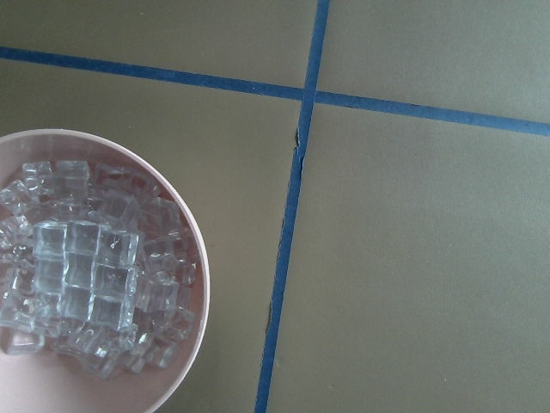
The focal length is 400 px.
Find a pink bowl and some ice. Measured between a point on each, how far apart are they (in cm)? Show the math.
Pink bowl: pixel (45, 382), depth ≈ 30.1 cm
Ice: pixel (14, 195), depth ≈ 29.8 cm
Gap in the image plane ≈ 14.3 cm
Depth gap = 30.1 - 29.8 = 0.3 cm
Straight-line distance = sqrt(gap in the image plane^2 + depth gap^2) = sqrt(14.3^2 + 0.3^2) = 14.3 cm
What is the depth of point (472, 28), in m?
0.33
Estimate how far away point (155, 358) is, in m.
0.30
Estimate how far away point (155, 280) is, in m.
0.30
